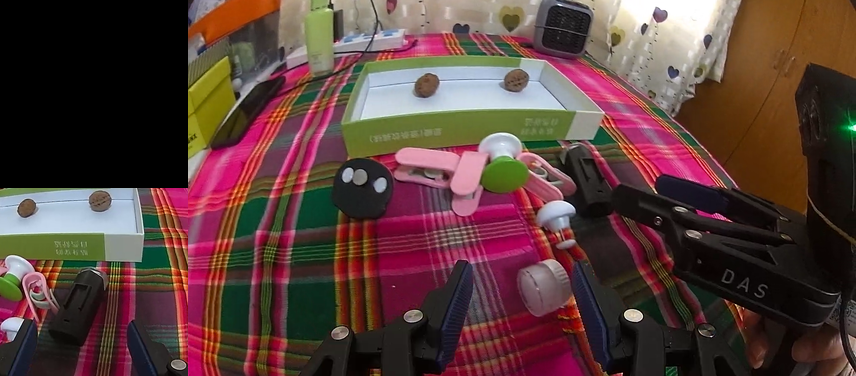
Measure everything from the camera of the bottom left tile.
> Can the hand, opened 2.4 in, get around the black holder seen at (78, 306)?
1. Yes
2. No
1
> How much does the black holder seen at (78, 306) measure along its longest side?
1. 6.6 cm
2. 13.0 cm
1
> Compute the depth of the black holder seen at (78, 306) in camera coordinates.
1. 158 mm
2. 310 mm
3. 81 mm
1
